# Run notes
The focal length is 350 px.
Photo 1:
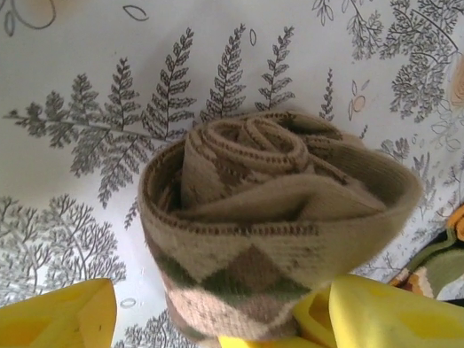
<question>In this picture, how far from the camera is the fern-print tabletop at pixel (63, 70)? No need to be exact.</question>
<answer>Maybe 87 millimetres.</answer>
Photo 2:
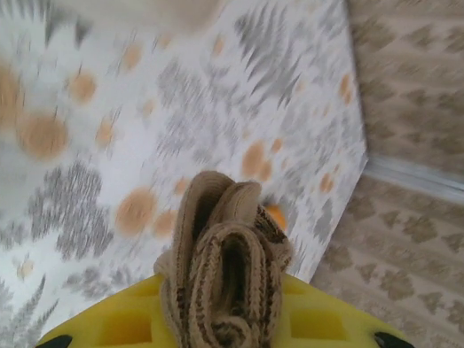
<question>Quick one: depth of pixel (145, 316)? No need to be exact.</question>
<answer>It's 71 millimetres away.</answer>
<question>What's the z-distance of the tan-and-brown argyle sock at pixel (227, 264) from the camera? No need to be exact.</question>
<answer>85 millimetres from the camera.</answer>
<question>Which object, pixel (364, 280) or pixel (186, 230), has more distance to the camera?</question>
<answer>The more distant is pixel (364, 280).</answer>
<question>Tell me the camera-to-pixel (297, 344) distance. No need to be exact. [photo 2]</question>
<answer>Somewhere near 61 millimetres.</answer>
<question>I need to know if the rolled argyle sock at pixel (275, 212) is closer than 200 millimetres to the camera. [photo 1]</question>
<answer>Yep</answer>
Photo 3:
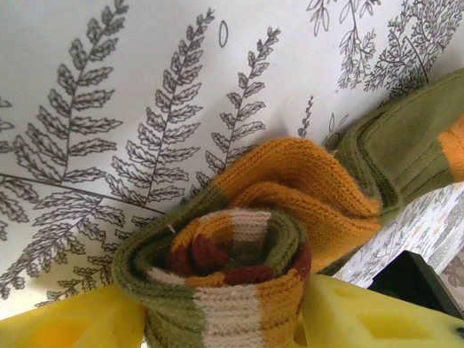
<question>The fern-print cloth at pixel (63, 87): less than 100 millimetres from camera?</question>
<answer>Yep</answer>
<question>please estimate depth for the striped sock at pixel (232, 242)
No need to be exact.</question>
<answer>It's roughly 87 millimetres from the lens.</answer>
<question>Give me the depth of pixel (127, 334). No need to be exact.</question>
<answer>Pixel (127, 334) sits about 79 millimetres away.</answer>
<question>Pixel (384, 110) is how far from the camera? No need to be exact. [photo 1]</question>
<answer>The camera is 169 millimetres from pixel (384, 110).</answer>
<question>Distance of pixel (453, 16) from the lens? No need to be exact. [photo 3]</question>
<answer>134 millimetres or so.</answer>
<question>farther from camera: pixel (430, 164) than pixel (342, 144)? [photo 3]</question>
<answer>Yep</answer>
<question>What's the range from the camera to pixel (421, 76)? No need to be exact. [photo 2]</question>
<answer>It's 581 millimetres away.</answer>
